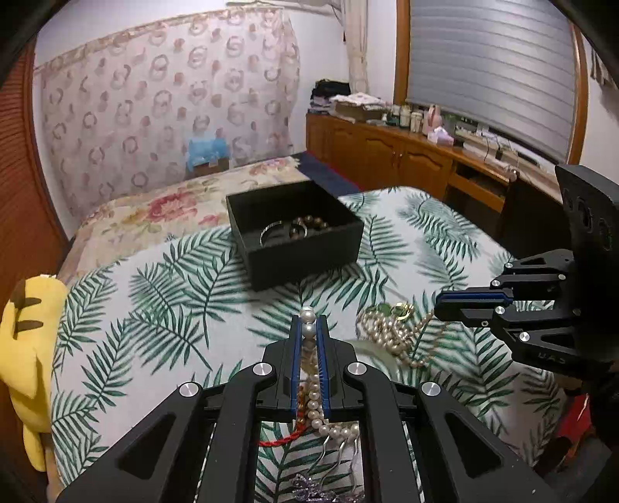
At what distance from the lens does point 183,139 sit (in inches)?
62.34

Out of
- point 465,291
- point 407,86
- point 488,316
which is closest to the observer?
point 488,316

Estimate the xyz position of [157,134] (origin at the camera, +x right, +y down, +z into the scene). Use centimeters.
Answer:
(-123.2, -104.1, 142.2)

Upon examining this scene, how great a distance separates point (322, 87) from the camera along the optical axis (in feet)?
5.713

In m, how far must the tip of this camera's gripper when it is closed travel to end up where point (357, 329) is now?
0.097

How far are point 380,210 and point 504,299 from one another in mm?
284

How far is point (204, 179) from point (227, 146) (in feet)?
2.661

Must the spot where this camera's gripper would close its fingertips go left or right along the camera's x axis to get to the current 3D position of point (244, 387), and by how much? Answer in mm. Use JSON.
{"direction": "left", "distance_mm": 22}

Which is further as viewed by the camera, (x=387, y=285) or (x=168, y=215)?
(x=168, y=215)

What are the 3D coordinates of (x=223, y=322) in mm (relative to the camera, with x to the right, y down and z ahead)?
(-83, 56, 214)

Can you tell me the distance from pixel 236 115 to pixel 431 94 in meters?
1.618

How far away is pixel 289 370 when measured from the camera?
0.268 feet

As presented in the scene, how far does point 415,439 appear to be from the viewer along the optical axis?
57 millimetres

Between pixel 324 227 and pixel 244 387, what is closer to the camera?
pixel 244 387

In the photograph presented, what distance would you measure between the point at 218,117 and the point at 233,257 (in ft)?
6.413

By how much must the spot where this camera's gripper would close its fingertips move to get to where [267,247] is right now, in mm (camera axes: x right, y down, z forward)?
(-37, -49, 79)

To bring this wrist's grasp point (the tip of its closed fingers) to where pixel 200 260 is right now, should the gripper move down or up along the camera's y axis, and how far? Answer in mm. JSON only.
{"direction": "up", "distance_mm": 39}

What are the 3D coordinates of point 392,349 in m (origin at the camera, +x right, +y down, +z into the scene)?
(0.074, 0.077, 0.195)

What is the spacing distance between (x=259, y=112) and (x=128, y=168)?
122.4 cm

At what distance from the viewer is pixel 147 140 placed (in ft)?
4.582

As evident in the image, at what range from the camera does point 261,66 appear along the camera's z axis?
148.9cm

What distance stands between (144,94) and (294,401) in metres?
2.153

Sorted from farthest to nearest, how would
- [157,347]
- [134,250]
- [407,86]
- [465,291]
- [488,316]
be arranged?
[407,86] → [134,250] → [157,347] → [465,291] → [488,316]

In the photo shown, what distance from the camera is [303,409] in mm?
153

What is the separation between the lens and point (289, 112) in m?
1.894

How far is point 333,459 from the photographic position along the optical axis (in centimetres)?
12.6

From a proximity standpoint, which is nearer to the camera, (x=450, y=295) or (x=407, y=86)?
(x=450, y=295)
